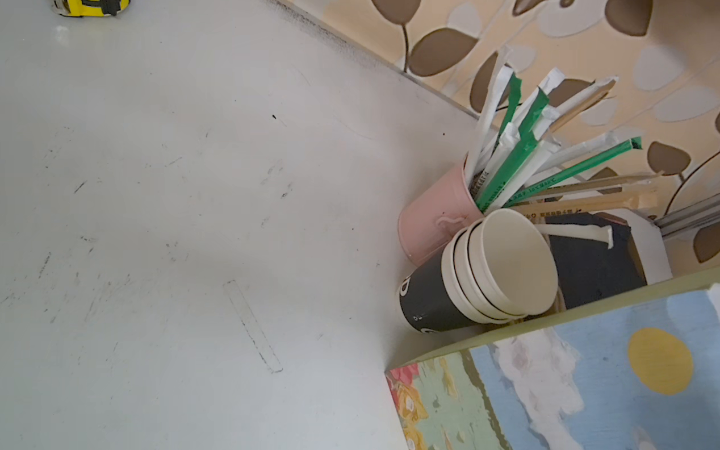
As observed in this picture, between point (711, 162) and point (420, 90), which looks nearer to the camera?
point (420, 90)

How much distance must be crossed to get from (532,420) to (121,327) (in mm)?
299

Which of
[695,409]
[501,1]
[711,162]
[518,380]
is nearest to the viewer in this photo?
[695,409]

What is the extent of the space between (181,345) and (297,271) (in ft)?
0.41

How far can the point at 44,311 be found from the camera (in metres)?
0.26

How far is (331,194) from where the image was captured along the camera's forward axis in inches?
17.20

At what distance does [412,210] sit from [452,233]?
6.5 centimetres

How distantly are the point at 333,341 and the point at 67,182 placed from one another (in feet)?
0.86

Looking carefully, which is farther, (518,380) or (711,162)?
(711,162)

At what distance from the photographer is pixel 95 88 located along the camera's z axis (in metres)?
0.35

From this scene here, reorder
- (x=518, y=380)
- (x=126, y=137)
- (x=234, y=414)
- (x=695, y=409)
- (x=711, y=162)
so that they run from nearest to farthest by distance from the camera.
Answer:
1. (x=695, y=409)
2. (x=518, y=380)
3. (x=234, y=414)
4. (x=126, y=137)
5. (x=711, y=162)

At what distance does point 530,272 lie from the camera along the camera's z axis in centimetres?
33.1

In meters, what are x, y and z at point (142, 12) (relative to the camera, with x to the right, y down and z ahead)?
(-0.233, -0.210, 0.414)

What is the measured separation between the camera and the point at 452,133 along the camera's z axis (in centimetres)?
59.8

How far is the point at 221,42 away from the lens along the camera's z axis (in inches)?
17.72

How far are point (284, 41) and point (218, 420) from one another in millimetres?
424

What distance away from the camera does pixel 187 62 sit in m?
0.41

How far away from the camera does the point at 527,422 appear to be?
9.25 inches

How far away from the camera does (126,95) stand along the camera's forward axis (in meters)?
0.36

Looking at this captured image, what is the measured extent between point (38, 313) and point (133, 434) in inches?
4.26

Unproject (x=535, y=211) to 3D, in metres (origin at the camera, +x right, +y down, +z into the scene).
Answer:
(0.167, -0.010, 0.378)

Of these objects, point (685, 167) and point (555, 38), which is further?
point (685, 167)

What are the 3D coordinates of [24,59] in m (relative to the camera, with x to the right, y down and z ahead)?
(-0.296, -0.135, 0.333)
